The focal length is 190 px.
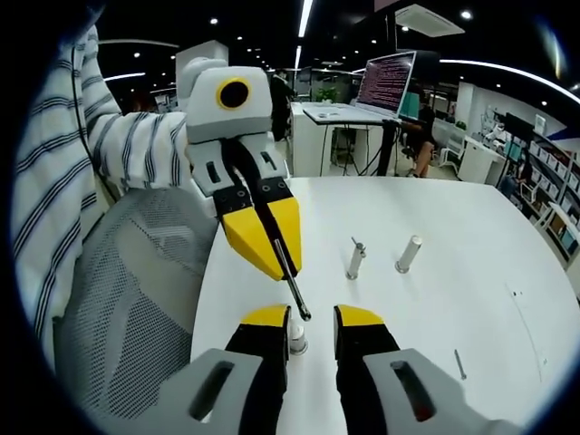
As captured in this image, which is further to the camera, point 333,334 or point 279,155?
point 333,334

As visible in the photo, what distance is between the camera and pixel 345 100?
3.930 m

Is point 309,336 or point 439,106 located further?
point 439,106

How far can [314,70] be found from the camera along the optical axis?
13.606 ft

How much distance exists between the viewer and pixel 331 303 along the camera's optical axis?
241 mm

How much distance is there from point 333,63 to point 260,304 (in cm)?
591.7

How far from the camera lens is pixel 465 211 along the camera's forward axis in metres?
0.417

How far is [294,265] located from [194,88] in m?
0.147

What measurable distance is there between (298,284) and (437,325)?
0.219 metres

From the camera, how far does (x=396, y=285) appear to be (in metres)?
0.256

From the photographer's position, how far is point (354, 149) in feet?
7.173

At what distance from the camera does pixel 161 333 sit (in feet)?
0.572

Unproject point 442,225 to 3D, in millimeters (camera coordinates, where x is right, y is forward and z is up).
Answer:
(334, 369, -8)

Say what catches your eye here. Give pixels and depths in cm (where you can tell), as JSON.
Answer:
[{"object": "short metal pin", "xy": [296, 341], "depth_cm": 15.7}, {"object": "thin dark cotter pin", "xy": [294, 288]}, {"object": "loose cotter pin", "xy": [461, 365]}, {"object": "mesh chair", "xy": [137, 300]}, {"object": "striped sleeve", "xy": [110, 154]}, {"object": "plain metal pin", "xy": [408, 255], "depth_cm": 25.4}]

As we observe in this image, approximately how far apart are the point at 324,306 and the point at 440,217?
1.236ft

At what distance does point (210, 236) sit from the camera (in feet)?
1.136

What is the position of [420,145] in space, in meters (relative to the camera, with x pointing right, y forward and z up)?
(1.351, 1.759, 0.869)

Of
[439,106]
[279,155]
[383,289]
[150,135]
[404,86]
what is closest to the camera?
[279,155]
